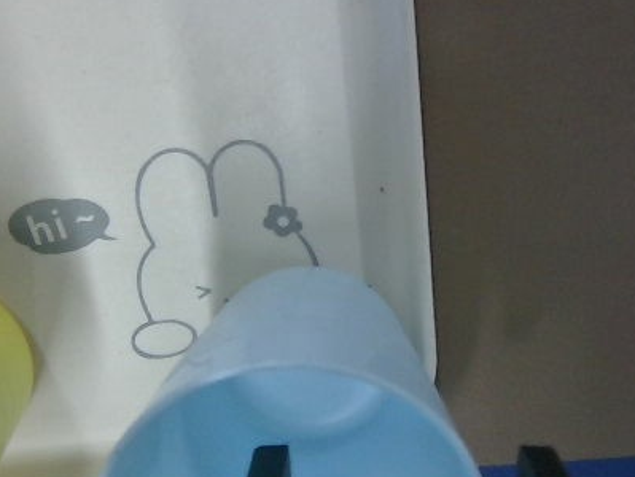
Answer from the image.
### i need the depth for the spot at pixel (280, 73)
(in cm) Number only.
19.8

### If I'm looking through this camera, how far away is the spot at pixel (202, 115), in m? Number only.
0.202

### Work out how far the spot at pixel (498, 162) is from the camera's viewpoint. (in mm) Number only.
205

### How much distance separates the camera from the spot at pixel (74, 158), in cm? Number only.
20.7

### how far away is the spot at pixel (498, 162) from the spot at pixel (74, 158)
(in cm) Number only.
11.8

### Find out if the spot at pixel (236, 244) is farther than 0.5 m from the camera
no

